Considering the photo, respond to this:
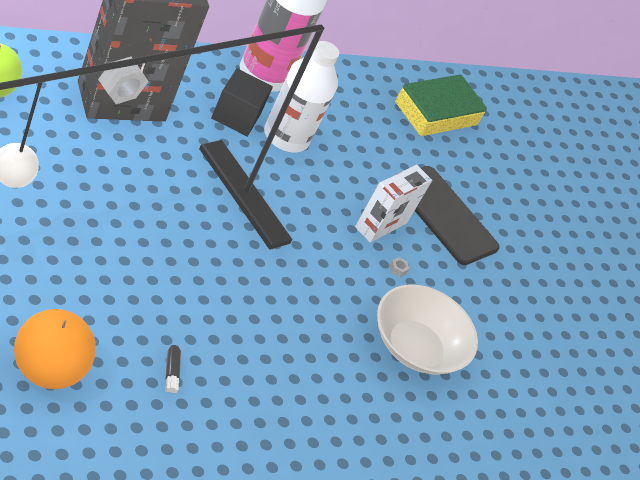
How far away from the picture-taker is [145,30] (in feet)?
5.159

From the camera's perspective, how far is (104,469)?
136.2 cm

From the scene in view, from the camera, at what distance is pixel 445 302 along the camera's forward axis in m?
1.623

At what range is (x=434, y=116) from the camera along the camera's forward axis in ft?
5.996

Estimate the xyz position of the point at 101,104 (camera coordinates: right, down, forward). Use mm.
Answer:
(-251, -155, 1645)

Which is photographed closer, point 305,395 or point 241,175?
point 305,395

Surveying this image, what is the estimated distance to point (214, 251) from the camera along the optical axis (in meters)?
1.592

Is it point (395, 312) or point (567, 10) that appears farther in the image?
point (567, 10)

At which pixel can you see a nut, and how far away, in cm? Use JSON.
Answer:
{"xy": [398, 270], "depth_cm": 165.9}

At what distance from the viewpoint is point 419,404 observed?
1550 mm

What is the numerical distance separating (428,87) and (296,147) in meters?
0.228

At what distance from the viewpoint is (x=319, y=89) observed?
1.669m

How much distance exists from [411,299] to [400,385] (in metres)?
0.111

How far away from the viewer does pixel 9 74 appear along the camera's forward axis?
1593mm

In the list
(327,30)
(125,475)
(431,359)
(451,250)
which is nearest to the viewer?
(125,475)

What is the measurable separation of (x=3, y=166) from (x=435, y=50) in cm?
121.6

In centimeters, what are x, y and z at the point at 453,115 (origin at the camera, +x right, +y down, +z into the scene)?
(17.2, -16.0, 184.3)

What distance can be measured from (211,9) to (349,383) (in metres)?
0.880
